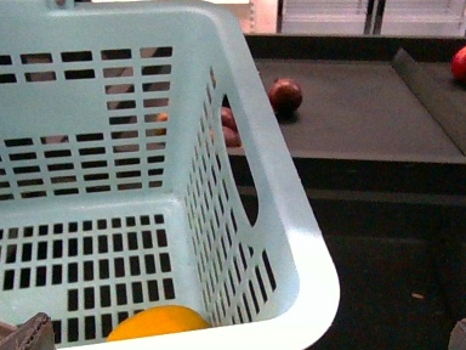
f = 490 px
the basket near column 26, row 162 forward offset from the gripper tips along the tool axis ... 33 cm
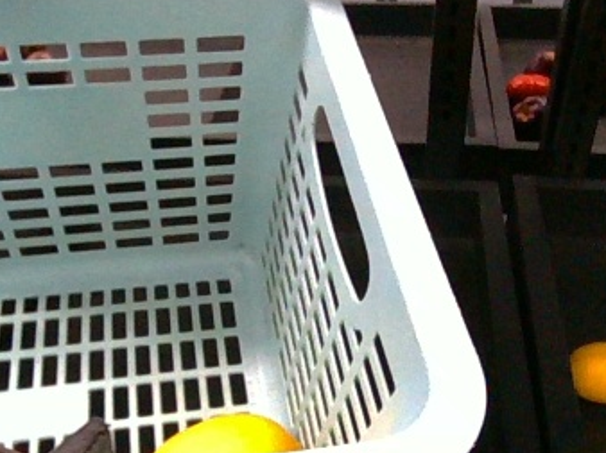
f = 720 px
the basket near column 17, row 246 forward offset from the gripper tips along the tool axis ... 32 cm
